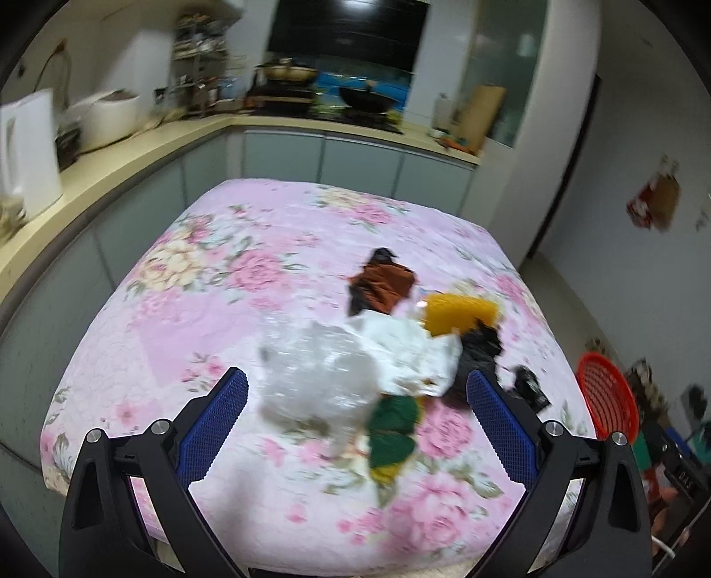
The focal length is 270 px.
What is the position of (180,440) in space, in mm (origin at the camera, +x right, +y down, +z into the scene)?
(-52, 43, 61)

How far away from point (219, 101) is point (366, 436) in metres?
1.55

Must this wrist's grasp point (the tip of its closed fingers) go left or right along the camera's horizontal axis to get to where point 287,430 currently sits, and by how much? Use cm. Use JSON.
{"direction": "left", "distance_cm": 5.5}

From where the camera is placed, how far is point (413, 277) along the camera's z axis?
0.34m

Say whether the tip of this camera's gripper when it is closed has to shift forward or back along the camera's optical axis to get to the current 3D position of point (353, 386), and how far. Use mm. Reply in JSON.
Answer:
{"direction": "forward", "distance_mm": 53}

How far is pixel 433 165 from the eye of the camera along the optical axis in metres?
1.15

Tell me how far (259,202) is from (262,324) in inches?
11.33

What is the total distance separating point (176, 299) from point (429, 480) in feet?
1.07

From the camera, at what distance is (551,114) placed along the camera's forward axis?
0.72 metres

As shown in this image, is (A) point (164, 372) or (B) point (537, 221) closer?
(A) point (164, 372)

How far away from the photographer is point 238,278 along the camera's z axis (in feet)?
1.06

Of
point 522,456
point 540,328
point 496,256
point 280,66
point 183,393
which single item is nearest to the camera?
point 522,456

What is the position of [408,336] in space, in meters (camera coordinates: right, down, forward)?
(0.051, 0.039, 0.256)

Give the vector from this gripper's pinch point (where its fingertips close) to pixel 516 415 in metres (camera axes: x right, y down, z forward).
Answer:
(0.053, 0.005, -0.058)

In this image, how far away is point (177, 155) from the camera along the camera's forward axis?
1.971ft

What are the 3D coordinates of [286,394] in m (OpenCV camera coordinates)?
(-0.051, 0.073, 0.190)

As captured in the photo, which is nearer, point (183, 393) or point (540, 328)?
point (183, 393)

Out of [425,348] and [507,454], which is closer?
[507,454]

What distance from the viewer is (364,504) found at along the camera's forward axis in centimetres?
16.4

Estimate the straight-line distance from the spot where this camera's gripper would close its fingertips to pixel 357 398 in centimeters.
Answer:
6.4

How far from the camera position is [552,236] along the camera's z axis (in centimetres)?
206.3

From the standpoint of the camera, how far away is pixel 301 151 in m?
1.07

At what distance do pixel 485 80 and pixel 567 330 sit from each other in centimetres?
170.5

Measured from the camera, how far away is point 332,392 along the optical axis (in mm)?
183

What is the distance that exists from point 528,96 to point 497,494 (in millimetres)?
1266

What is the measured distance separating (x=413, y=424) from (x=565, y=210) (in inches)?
104.75

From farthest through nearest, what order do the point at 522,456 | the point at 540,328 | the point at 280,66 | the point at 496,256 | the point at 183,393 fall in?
the point at 280,66 → the point at 496,256 → the point at 540,328 → the point at 183,393 → the point at 522,456
